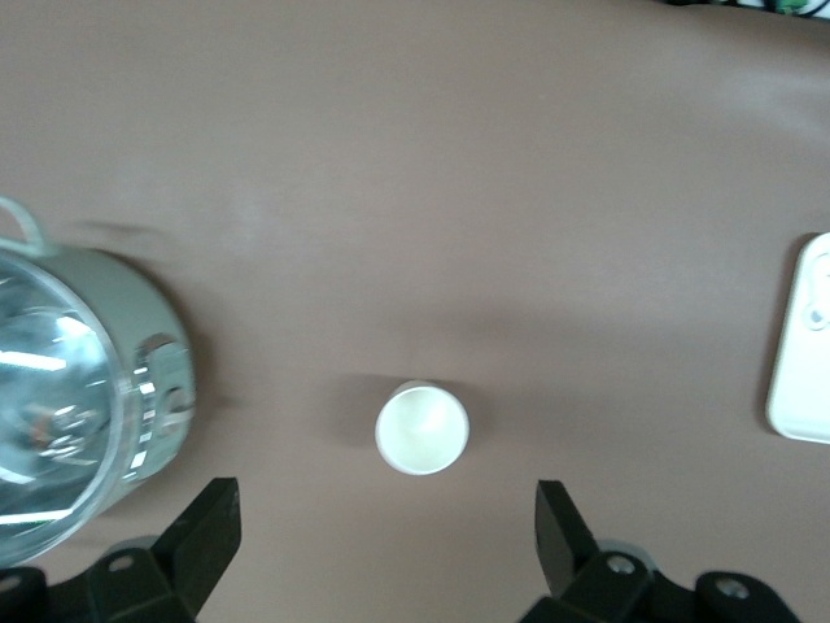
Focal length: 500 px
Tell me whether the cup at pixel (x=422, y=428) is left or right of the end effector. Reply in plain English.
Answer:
The cup at pixel (x=422, y=428) is positioned to the gripper's right.
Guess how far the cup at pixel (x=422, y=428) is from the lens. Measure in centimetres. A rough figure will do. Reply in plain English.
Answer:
In camera coordinates, the cup at pixel (x=422, y=428) has a depth of 45 cm.
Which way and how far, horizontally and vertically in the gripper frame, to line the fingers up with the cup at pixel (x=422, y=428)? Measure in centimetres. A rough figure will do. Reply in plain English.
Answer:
The alignment correction needed for the cup at pixel (x=422, y=428) in gripper coordinates is 1 cm right and 6 cm down.
